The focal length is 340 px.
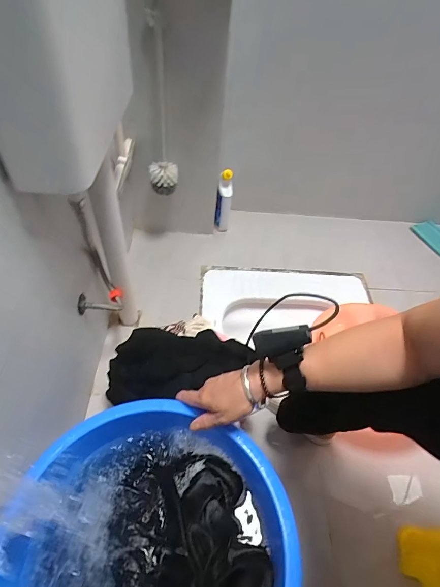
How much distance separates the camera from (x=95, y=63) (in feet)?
2.453

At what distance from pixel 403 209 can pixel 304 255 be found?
393 mm

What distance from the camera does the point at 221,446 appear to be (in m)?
0.511

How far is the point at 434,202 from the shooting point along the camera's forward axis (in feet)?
4.099

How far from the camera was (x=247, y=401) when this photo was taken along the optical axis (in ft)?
1.407

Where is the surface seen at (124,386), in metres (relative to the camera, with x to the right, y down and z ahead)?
(-0.182, 0.178, 0.644)

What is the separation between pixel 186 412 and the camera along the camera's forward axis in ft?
1.599

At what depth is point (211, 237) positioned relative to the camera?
1200 mm

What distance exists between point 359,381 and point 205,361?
0.313m

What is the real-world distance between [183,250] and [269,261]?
345 millimetres

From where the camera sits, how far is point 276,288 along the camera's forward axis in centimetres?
114.0

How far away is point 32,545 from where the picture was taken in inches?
16.50

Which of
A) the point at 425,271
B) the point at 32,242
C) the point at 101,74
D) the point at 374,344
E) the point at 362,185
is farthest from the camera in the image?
the point at 425,271

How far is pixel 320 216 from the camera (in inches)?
51.86

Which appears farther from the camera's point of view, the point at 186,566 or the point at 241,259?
the point at 241,259

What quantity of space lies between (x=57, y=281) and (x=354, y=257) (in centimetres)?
107.3

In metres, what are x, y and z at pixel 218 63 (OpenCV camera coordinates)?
(-0.003, -0.573, 0.840)

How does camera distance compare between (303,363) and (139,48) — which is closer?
(303,363)

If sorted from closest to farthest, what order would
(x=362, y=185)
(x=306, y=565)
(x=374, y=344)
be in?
(x=374, y=344)
(x=306, y=565)
(x=362, y=185)

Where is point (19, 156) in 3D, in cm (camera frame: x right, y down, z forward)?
(-23.9, -16.3, 40.1)

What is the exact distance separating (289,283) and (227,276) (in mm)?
213

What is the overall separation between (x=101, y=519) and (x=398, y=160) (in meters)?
1.128

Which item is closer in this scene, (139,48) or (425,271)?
(139,48)
